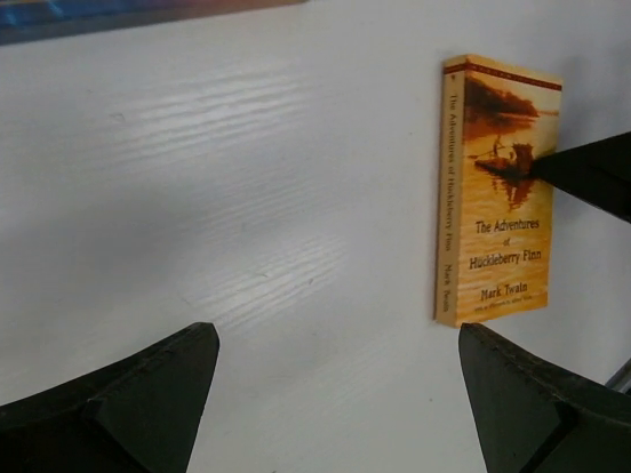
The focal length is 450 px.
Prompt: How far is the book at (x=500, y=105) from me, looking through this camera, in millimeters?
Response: Roughly 293mm from the viewpoint.

